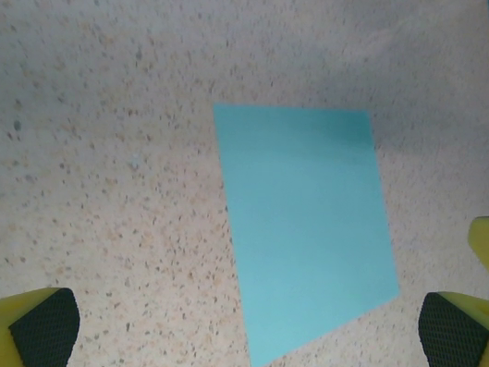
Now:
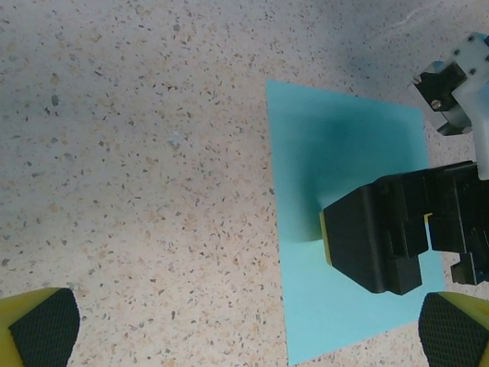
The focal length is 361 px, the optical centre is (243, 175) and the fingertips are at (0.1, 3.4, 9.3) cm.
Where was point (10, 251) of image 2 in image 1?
out of view
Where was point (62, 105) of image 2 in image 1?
[24, 130]
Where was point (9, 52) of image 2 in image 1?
out of view
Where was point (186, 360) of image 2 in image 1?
out of view
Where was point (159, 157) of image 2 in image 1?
[118, 178]
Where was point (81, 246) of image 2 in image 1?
[39, 263]
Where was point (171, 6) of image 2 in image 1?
[134, 35]
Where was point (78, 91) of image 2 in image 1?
[40, 117]
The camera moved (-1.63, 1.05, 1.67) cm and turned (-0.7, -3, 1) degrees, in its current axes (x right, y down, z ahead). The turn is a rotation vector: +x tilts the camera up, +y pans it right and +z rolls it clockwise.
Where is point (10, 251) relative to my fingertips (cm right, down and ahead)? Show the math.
In image 1: out of view, so can't triangulate
Depth ≈ 15.6 cm
Right of the camera ≈ -10.2 cm
Down from the camera ≈ 3.4 cm
From the fingertips = (right, down, depth) − fingertips = (-10.2, 3.4, 15.6) − (0.1, 3.4, 9.3) = (-10.3, 0.0, 6.3) cm
Is that point where the fingertips would close? no
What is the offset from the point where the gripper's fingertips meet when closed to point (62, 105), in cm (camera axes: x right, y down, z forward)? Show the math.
In image 1: (24, 130)
Lens distortion: small
Without the rotation = (24, 130) rotated by (0.7, 3, -1) degrees = (48, 130)
Shift in y = 130 − 105 = 25 px
Pixels from centre = 130 − 175 = -45 px
Depth = (focal length × move down − pixels from centre × move ahead) / shift = (361 × 1.05 − (-45) × 1.67) / 25 = (379.05 − (-75.15)) / 25 = 454.2 / 25 = 18.2 cm
Right of the camera = (x − centre x) × depth / focal length = (62 − 243) × 18.2 / 361 = -9.1 cm
Down from the camera = (y − centre y) × depth / focal length = (105 − 175) × 18.2 / 361 = -3.5 cm
From the fingertips = (right, down, depth) − fingertips = (-9.1, -3.5, 18.2) − (0.1, 3.4, 9.3) = (-9.2, -6.9, 8.9) cm
Is that point where the fingertips would close? no
